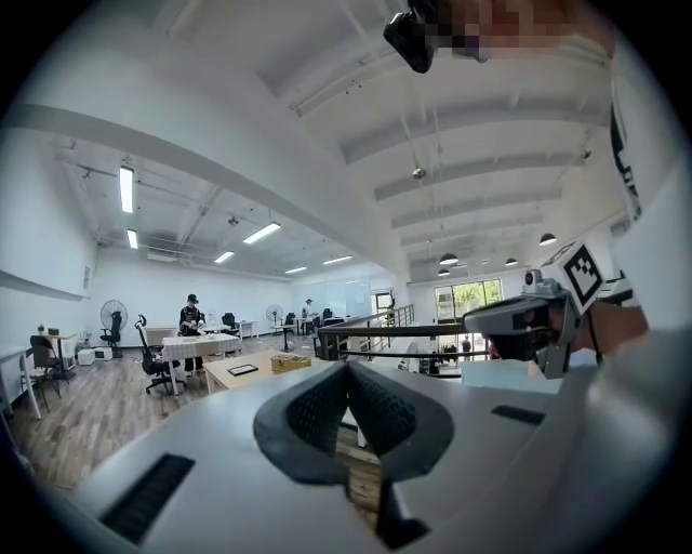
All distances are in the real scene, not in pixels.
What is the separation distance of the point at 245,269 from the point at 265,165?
256.26 inches

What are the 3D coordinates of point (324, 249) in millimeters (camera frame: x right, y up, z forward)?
(-923, 1302, 7000)

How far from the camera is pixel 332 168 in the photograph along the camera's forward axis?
2.224 metres

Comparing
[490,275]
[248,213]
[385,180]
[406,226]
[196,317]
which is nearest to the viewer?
[196,317]

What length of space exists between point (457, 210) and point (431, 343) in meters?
6.362

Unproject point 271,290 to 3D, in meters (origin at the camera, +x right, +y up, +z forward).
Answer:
(-3.767, -0.576, 7.860)

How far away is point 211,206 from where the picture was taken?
2.944m

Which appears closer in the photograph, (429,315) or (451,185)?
(451,185)

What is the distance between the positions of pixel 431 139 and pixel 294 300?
7.710 m

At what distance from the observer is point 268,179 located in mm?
1213

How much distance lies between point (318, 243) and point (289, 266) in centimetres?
265.9

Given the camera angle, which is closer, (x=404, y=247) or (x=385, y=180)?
(x=385, y=180)

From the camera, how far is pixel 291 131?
1.465 metres

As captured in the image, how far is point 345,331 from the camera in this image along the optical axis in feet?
5.298

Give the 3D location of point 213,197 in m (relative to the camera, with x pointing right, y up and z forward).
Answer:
(-2.894, 1.790, 2.764)

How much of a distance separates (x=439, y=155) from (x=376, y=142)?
1.073 metres

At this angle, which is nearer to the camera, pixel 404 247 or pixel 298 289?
pixel 404 247

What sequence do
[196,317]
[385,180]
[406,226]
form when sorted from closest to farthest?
[196,317] → [385,180] → [406,226]

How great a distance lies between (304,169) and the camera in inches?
64.95

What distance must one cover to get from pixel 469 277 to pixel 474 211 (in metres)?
3.312

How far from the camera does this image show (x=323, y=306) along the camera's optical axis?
23.572 feet

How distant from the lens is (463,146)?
2341 millimetres

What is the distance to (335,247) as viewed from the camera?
6840 mm
